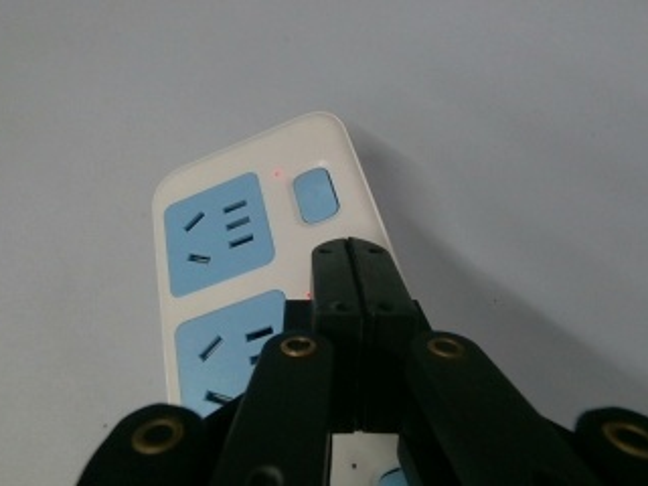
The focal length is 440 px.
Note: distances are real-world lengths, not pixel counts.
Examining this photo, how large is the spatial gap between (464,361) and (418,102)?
125mm

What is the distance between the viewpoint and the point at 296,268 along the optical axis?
121 millimetres

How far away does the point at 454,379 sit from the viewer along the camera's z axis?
0.211 ft

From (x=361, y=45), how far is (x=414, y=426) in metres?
0.165

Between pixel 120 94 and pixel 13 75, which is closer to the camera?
pixel 120 94

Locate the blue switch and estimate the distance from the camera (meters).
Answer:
[314,193], 0.130 meters

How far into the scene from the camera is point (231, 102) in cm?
19.7

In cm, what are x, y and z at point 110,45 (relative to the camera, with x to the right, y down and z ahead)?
(-12.4, -11.4, 24.7)

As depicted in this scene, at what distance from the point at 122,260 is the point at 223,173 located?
0.068 meters

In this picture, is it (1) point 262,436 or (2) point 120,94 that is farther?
(2) point 120,94

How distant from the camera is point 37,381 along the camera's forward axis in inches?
6.50

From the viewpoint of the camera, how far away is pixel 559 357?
0.121m

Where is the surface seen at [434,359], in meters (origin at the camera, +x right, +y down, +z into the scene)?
(0.017, 0.018, 0.069)

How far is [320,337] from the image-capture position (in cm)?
7.3

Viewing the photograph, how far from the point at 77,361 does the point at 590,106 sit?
20.4cm

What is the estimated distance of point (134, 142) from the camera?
0.206m

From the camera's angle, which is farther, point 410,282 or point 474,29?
point 474,29

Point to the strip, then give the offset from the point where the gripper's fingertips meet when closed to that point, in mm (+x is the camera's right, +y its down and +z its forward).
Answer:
[217,274], offset (-34, 3, 14)

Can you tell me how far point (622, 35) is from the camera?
0.516 ft
